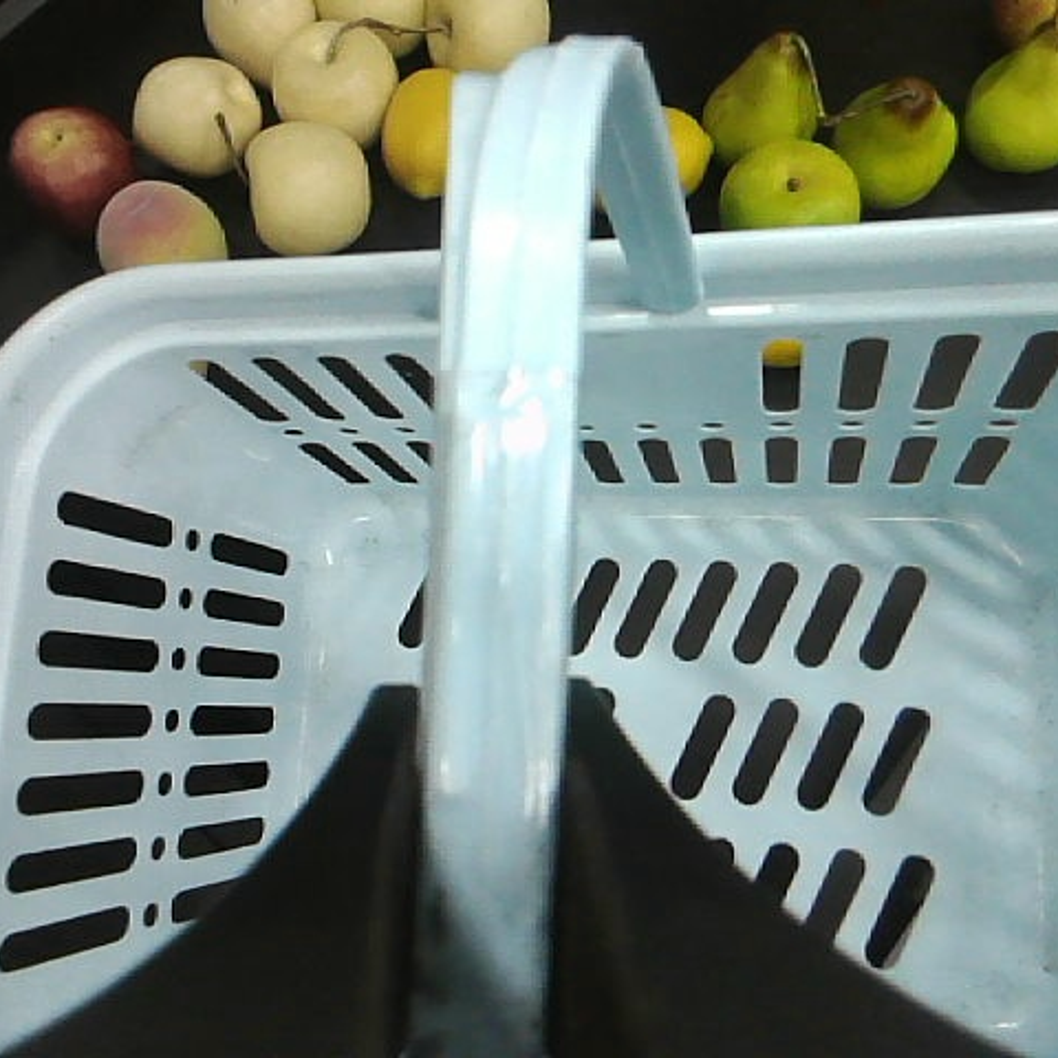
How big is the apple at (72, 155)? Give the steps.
Physical size ≈ 7.0 cm
Endpoints: (35, 204), (104, 116)
Apparent size = √((104 - 35)² + (204 - 116)²) = 112 px
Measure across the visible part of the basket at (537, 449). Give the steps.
Physical size ≈ 9.0 cm
Endpoints: (537, 51), (537, 986)
Apparent size = 986 - 51 = 935 px
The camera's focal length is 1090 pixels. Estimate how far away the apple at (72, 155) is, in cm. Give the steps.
Distance = focal length · physical size / apparent size = 1090 · 7.0 / 112 = 68.1 cm
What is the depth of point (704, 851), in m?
0.085
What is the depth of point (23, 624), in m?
0.247
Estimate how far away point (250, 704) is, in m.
0.333
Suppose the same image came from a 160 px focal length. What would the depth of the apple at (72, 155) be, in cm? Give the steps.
Distance = focal length · physical size / apparent size = 160 · 7.0 / 112 = 10.0 cm
